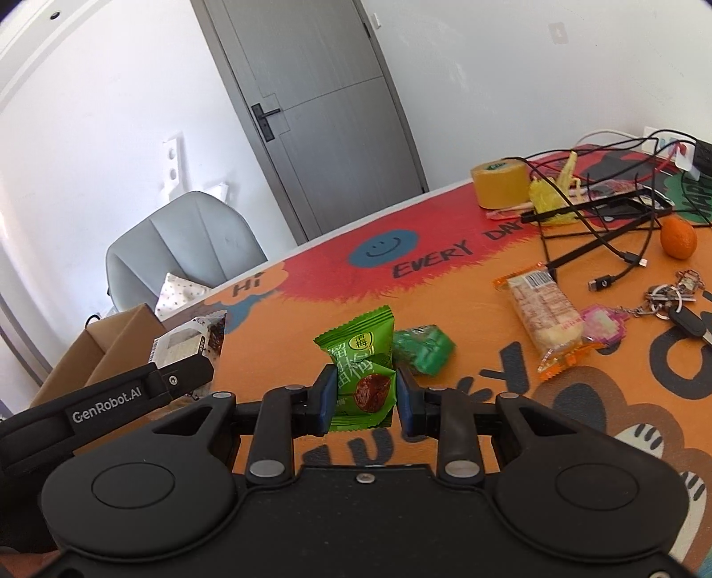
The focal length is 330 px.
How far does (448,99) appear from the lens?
1137 millimetres

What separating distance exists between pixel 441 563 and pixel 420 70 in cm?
158.1

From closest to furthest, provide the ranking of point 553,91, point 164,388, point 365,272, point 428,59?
point 164,388
point 365,272
point 553,91
point 428,59

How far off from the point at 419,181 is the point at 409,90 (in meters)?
0.60

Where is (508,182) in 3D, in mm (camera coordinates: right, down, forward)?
(180, -140, 378)

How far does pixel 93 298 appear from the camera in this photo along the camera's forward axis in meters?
1.77

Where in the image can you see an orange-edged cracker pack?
(545, 311)

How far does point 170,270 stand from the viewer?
85.3 cm

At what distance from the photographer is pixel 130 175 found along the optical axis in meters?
1.50

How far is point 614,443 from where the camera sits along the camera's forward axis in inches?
2.11

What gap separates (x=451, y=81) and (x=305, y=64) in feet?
2.93

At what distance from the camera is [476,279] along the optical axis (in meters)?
0.30

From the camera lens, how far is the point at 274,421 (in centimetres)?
7.6

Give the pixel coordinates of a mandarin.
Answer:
[677, 237]

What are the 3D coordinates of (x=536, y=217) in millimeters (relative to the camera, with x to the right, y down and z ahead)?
(192, -86, 332)

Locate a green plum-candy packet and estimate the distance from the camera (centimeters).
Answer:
[361, 351], 14.0 centimeters

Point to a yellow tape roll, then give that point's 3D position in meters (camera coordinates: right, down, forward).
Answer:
[499,182], at (0.168, -0.140, 0.382)

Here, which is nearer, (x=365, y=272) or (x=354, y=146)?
(x=365, y=272)

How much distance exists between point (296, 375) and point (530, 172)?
0.40 metres

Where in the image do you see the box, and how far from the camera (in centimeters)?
[111,351], 23.3 centimeters

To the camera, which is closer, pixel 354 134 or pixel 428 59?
pixel 428 59

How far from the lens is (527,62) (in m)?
0.62
